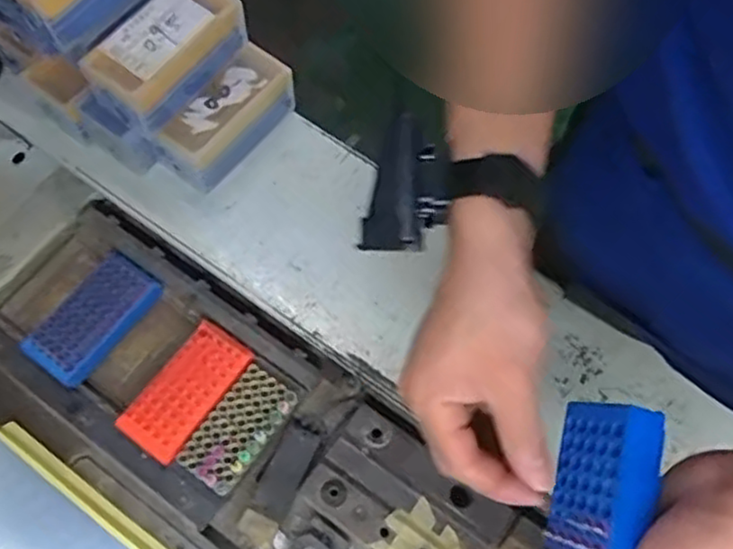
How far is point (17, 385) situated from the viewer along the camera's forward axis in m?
0.587

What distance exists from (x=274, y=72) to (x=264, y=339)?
232 millimetres

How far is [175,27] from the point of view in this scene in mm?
553

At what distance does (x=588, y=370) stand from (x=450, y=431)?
24.0cm

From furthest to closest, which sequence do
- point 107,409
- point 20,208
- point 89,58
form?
point 20,208
point 107,409
point 89,58

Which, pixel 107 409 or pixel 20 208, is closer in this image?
pixel 107 409

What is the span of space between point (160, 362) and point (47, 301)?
0.122 meters

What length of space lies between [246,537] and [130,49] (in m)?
0.395

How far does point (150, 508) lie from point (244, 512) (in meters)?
0.073

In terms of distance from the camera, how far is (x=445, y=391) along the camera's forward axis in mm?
363

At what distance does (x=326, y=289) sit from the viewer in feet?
1.942

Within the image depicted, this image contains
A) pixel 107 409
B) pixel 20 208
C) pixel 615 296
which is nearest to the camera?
pixel 615 296

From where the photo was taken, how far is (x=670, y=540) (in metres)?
0.322

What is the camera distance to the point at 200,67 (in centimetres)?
57.6

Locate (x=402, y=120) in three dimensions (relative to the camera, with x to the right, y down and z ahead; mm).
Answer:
(20, -86, 392)

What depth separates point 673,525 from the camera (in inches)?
12.86

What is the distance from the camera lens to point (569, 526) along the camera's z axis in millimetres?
366

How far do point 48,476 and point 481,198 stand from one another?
0.417 metres

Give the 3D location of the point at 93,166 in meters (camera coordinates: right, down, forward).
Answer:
(-0.250, -0.099, 0.647)

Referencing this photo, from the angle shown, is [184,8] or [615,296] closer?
[615,296]

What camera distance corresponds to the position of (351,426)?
23.29 inches

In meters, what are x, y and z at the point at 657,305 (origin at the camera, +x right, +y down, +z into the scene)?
(0.182, 0.019, 0.441)

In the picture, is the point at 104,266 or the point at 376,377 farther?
the point at 104,266
